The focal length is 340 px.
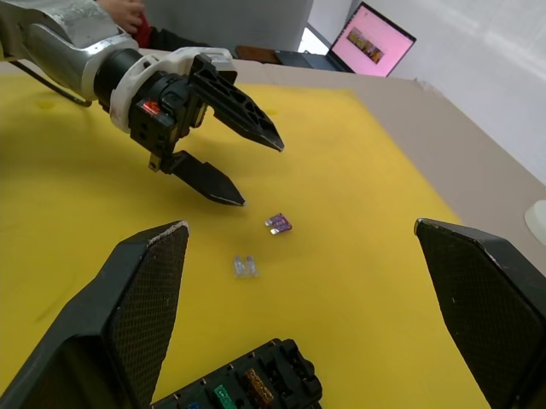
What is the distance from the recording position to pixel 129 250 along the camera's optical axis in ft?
0.237

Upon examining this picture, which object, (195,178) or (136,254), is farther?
(195,178)

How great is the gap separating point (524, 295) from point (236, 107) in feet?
0.670

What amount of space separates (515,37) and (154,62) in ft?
3.481

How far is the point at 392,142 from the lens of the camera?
475 mm

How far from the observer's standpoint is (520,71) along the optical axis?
2.966ft

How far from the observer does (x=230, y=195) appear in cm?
28.9

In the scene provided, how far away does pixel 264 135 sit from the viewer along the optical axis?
238 millimetres

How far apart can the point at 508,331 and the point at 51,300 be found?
0.236m

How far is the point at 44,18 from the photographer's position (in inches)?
8.99

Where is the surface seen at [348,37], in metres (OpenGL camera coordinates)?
(0.287, 0.638, -1.267)

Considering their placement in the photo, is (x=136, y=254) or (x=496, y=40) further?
(x=496, y=40)

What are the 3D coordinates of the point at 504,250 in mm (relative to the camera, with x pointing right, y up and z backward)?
(50, -10, -72)

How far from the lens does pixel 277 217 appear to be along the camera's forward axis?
0.304 metres

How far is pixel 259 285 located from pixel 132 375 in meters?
0.192

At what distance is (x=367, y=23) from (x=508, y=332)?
1.342 metres

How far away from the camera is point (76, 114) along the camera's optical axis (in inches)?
13.20

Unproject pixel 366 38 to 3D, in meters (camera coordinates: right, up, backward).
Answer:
(0.337, 0.600, -1.203)

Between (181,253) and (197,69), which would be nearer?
(181,253)

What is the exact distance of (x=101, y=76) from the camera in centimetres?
24.3

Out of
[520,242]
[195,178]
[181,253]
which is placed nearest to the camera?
[181,253]

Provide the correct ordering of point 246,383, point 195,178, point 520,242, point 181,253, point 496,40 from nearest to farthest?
point 181,253 → point 246,383 → point 195,178 → point 520,242 → point 496,40

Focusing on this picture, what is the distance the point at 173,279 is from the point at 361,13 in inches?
53.78
